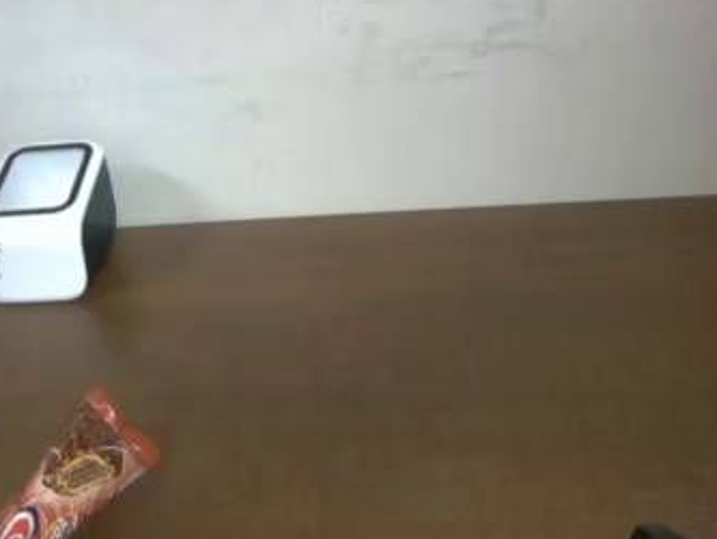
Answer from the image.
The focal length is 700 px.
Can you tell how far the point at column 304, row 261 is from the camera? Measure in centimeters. Looks like 55.1 cm.
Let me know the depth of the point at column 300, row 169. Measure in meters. Roughly 0.616 m.
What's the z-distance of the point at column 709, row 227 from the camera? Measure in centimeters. Depth: 57.4 cm.
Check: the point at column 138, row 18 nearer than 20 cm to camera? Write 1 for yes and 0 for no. 0
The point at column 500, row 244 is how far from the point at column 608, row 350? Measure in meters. It's about 0.154 m.
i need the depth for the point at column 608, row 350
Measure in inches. I'd say 16.9 in.
